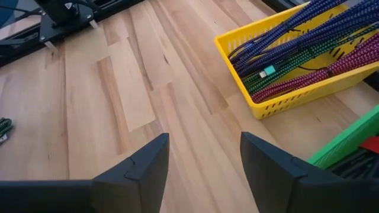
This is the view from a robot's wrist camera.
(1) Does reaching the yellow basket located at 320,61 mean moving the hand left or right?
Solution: right
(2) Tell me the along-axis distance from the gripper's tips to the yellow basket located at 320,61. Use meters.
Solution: 0.158
